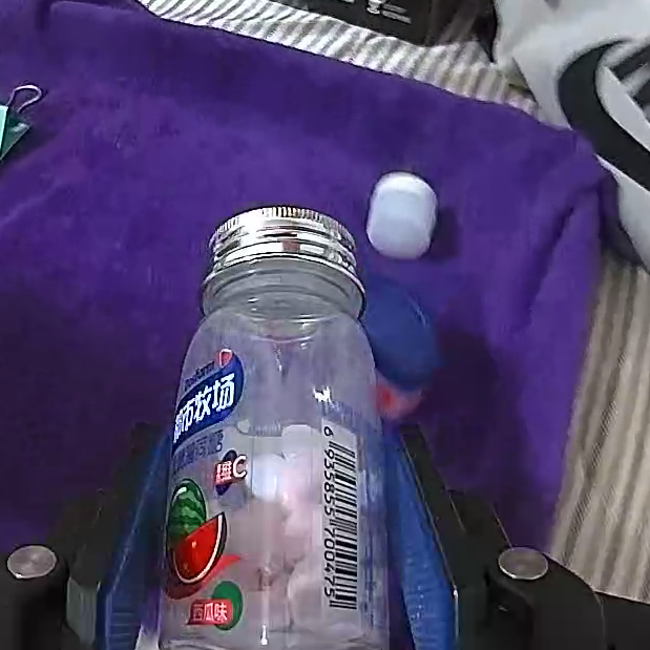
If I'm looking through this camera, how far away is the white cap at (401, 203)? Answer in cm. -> 22.1 cm.
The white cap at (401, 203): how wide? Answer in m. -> 0.023 m.
